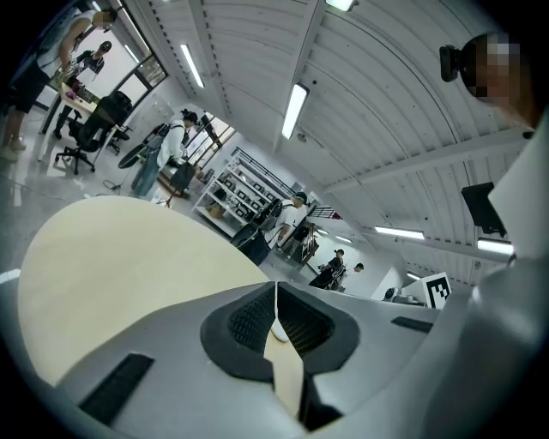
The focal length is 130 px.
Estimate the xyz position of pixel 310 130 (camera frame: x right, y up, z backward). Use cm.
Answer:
(66.8, 172.9, -223.2)

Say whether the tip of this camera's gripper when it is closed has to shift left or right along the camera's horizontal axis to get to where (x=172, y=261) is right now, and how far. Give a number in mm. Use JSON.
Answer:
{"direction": "left", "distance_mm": 364}

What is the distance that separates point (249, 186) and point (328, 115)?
2342 mm

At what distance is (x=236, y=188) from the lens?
3307mm

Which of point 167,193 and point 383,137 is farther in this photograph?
point 167,193

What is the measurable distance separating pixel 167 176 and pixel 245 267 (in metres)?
4.05

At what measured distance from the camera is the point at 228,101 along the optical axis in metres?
2.77

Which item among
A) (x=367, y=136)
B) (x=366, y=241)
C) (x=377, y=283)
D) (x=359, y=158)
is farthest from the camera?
(x=366, y=241)

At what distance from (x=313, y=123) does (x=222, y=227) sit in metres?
3.08

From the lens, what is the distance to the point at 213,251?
65.0cm

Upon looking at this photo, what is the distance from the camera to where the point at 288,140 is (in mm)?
2967

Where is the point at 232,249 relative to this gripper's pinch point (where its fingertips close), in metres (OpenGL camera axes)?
(-0.310, -0.159, -0.741)

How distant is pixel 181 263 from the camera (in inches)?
15.55

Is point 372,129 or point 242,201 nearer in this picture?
point 372,129

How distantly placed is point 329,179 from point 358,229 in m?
2.19

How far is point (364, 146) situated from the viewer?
1680mm

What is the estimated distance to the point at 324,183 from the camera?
12.025 feet

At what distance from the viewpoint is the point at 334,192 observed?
3715 millimetres

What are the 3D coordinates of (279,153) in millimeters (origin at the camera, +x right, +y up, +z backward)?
(94, 1977, -3735)

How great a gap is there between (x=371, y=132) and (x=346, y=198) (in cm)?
229.4

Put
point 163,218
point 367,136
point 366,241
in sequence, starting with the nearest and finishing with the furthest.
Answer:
point 163,218, point 367,136, point 366,241

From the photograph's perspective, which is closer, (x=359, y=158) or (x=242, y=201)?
(x=359, y=158)

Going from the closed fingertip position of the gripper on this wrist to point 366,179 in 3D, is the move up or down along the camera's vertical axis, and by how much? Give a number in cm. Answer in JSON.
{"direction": "up", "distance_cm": 75.9}

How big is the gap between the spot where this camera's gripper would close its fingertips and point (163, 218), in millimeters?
713

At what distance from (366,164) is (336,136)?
731 mm

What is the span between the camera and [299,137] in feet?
6.79

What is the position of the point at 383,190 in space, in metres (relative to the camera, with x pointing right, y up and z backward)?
(2.148, 0.550, -2.126)
